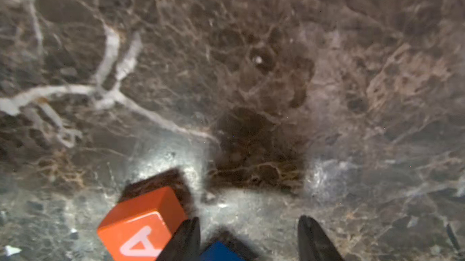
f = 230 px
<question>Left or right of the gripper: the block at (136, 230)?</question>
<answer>left</answer>
